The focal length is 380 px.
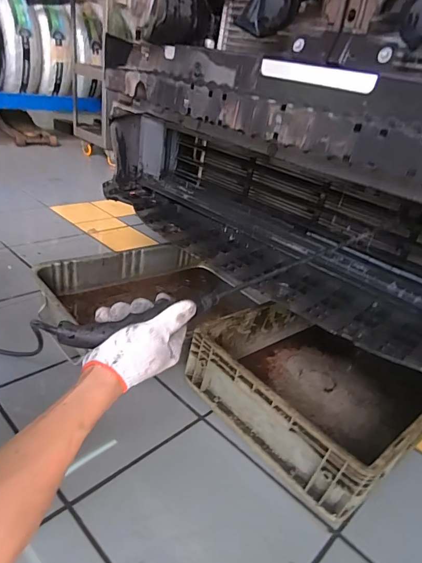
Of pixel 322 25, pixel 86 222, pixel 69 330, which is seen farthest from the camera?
pixel 86 222

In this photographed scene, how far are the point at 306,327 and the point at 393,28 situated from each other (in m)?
0.66

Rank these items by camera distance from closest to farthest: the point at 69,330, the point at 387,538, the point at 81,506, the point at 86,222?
the point at 69,330 < the point at 81,506 < the point at 387,538 < the point at 86,222

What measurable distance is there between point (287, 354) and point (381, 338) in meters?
0.37

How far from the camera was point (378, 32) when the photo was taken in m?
0.70

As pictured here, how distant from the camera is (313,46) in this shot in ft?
2.32

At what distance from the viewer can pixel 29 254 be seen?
124.9 cm

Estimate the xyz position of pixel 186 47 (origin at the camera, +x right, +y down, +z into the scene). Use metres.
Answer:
(-0.056, -0.458, 0.849)

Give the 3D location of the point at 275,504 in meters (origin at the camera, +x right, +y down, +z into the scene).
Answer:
(0.112, 0.390, 0.623)

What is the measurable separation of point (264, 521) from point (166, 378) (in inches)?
14.09

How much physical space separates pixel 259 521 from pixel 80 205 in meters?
1.50

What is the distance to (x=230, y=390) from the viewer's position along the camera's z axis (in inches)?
29.16

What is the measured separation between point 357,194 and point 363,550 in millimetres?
595

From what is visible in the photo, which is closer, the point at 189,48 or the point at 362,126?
the point at 362,126

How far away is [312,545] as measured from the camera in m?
0.56

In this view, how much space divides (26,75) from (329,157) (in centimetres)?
242.2

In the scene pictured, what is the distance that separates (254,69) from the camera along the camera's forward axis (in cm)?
71.8

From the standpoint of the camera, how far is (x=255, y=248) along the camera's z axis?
86.5cm

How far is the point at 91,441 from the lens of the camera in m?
0.76

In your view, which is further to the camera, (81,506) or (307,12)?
(307,12)

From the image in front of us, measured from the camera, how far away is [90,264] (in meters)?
1.07

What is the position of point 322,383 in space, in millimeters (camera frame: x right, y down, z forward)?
(261, 247, 900)

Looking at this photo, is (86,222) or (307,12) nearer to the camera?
(307,12)
